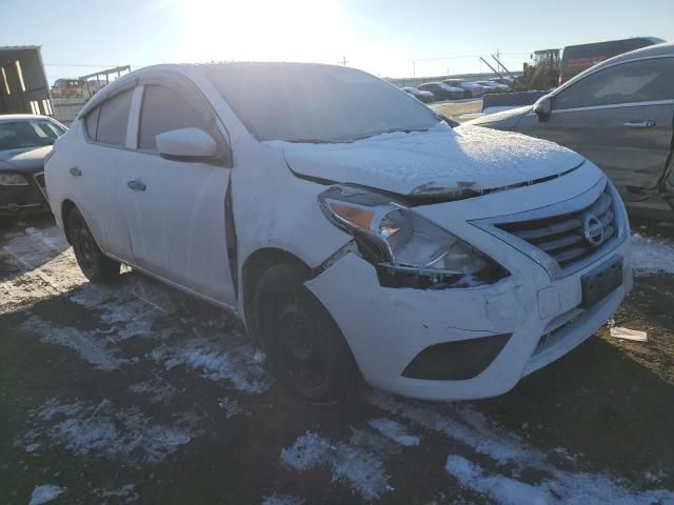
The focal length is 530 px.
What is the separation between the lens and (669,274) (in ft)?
12.8

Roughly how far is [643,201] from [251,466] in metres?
4.07

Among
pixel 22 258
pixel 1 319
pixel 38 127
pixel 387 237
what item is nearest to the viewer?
pixel 387 237

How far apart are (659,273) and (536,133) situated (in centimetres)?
200

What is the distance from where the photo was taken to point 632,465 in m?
2.06

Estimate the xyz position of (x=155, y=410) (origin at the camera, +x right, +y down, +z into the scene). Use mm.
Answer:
(-906, 791, 2668)

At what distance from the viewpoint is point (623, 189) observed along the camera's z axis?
4.71m

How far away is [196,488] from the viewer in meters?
2.13

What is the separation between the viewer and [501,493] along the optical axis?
1969 millimetres

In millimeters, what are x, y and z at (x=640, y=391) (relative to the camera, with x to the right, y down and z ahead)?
(1428, 656, 2514)

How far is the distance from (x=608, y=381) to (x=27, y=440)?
2.80 metres

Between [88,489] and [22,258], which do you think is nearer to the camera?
[88,489]

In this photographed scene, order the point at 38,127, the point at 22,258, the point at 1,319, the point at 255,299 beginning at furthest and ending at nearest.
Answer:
the point at 38,127
the point at 22,258
the point at 1,319
the point at 255,299

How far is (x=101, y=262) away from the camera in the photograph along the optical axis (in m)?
4.41

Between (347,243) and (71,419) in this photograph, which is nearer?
(347,243)

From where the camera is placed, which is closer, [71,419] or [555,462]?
[555,462]

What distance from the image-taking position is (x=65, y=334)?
3.69 metres

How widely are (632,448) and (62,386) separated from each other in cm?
284

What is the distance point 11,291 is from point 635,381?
15.7 feet

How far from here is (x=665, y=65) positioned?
4.52m

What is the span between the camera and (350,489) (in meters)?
2.05

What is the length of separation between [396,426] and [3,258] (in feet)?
17.0

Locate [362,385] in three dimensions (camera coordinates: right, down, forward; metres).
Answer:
(0.12, 0.63, 2.54)
